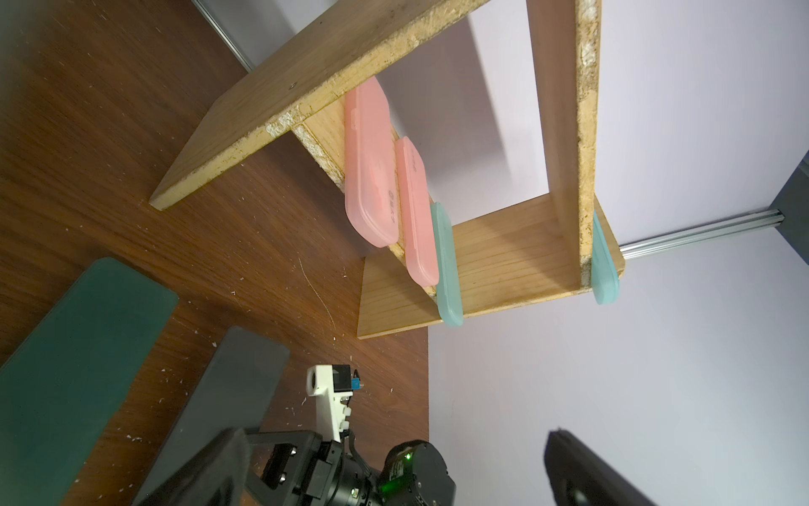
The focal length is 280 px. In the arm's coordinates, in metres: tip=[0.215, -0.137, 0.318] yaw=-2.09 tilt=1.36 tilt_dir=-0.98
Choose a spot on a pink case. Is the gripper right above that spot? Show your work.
Pink case: at (417, 216)
Spot straight below the gripper: (29, 461)
Gap right in the image ≈ 0.165 m
Gap up in the image ≈ 0.269 m
Image right, in the arm's axes = (cos(yaw), sin(yaw)) = (cos(-2.09), sin(-2.09)) = (-0.496, -0.868)
Image up, in the arm's axes = (-sin(yaw), cos(yaw)) = (0.868, -0.496)
Move = gap right * image right + gap up * image up = 0.165 * (-0.496, -0.868) + 0.269 * (0.868, -0.496) = (0.152, -0.277) m
Goal = tip + move = (0.215, -0.137) + (0.152, -0.277) = (0.367, -0.414) m
Distance to move = sqrt(0.152^2 + (-0.277)^2) = 0.316 m
Lined up (within 0.02 m)? 0.316 >= 0.02, so no
